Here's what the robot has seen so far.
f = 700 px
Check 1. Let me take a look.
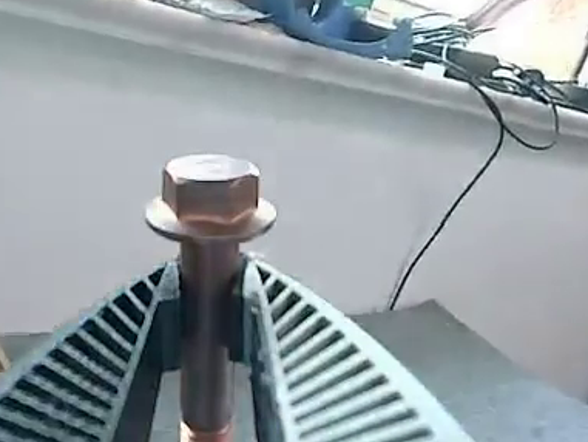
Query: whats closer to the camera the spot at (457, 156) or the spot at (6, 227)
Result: the spot at (6, 227)
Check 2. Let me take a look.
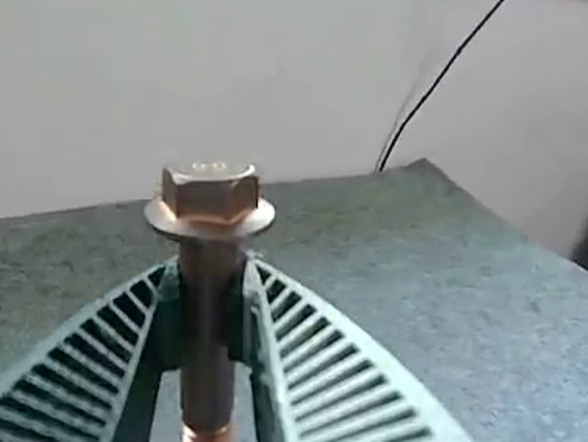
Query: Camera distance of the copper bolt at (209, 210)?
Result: 114 mm
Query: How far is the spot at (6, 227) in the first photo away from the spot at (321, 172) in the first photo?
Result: 277 mm
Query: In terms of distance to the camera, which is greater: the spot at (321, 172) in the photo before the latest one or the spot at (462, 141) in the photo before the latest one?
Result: the spot at (462, 141) in the photo before the latest one
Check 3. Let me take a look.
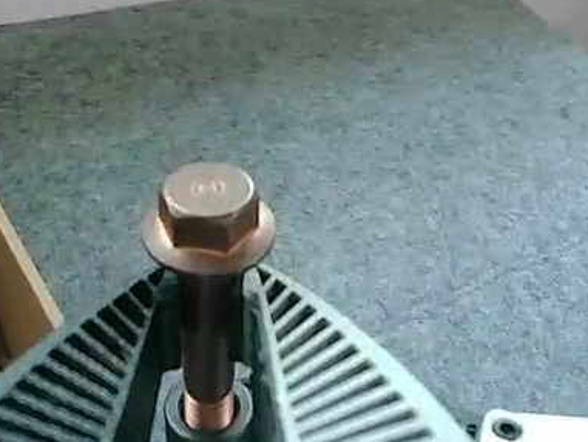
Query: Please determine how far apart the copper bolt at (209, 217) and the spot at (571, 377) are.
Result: 306 mm
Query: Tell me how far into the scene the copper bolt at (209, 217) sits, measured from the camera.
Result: 106 mm
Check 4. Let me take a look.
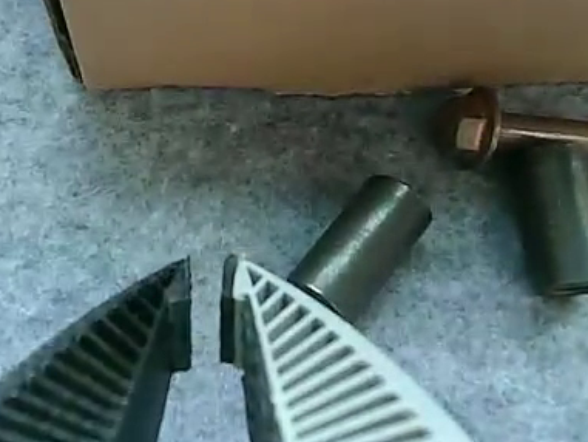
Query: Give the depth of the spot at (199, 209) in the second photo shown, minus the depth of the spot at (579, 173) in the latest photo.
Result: -58 mm
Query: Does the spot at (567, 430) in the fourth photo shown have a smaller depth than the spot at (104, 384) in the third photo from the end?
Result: no
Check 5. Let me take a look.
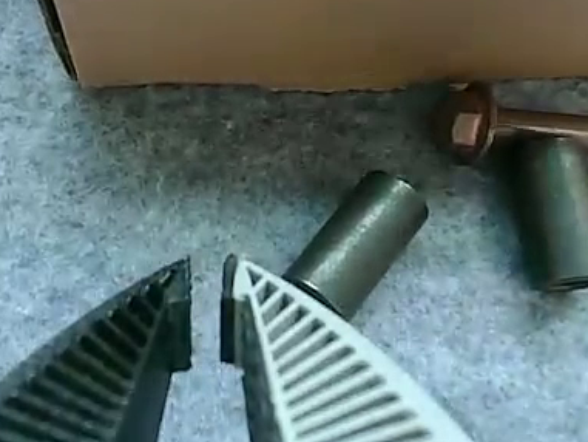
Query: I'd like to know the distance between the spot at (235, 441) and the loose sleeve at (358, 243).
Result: 49 mm
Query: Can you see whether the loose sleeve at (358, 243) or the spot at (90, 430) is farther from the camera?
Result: the loose sleeve at (358, 243)
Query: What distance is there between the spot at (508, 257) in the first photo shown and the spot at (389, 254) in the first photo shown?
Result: 207 mm
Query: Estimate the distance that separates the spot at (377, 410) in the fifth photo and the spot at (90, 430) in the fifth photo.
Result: 36 mm
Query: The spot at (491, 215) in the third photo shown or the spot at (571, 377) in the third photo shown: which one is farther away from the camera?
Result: the spot at (491, 215) in the third photo shown
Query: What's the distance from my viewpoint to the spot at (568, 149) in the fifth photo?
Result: 173 mm
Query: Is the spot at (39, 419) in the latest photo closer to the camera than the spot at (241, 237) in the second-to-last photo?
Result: yes
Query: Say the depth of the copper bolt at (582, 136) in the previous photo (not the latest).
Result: 176 mm
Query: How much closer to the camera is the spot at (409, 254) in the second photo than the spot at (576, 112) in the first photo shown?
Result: 246 mm
